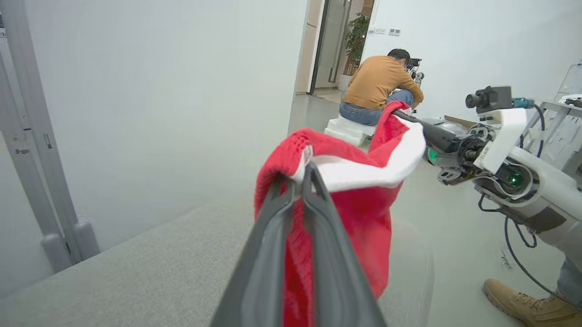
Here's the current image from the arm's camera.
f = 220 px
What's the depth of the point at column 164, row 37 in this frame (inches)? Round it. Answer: ~24 inches
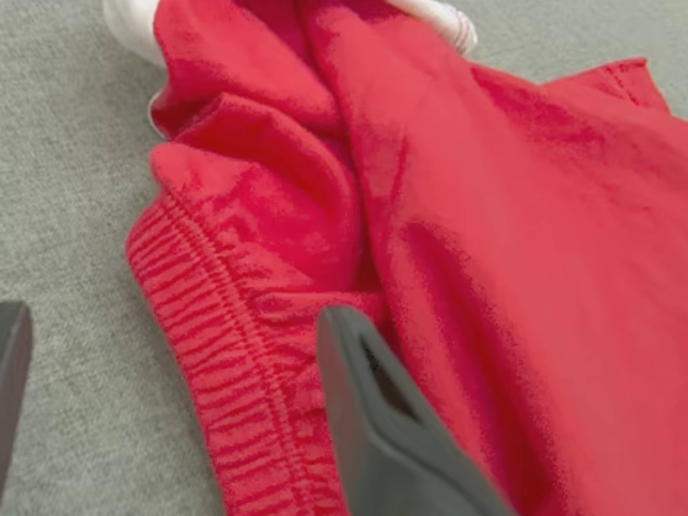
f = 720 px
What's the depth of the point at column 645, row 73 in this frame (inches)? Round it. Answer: ~12 inches
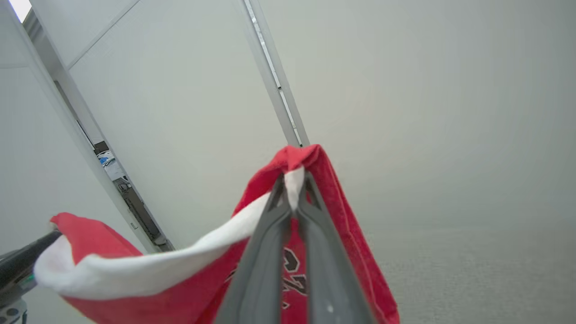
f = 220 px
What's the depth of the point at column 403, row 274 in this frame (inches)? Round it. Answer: ~15 inches
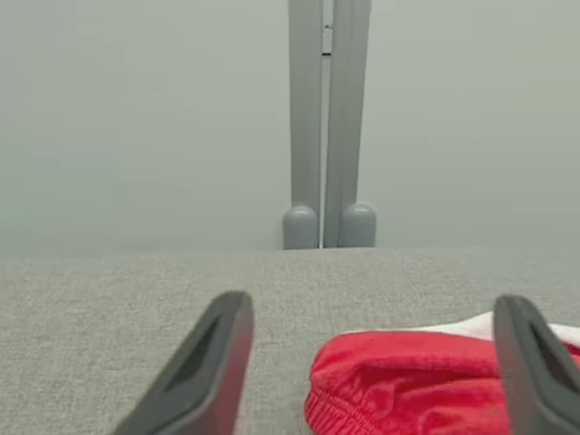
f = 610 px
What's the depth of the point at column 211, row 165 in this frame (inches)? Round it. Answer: ~27 inches
